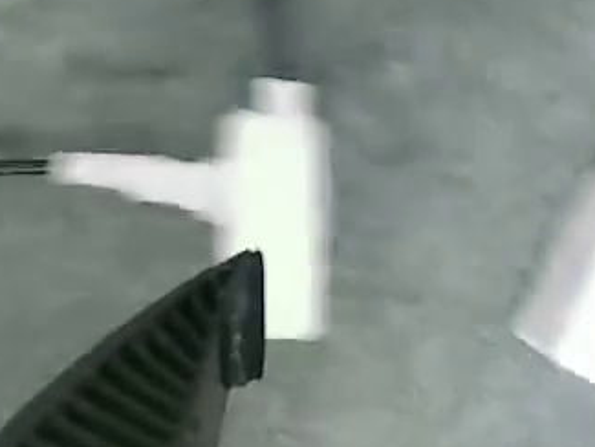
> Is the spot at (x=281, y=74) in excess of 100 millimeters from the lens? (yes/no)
yes
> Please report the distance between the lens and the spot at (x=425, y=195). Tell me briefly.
Around 217 millimeters.
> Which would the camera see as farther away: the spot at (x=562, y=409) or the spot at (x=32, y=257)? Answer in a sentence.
It's the spot at (x=562, y=409).
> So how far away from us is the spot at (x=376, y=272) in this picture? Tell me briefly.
Around 220 millimeters.
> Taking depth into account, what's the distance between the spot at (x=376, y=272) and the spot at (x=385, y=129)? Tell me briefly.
Just about 38 millimeters.
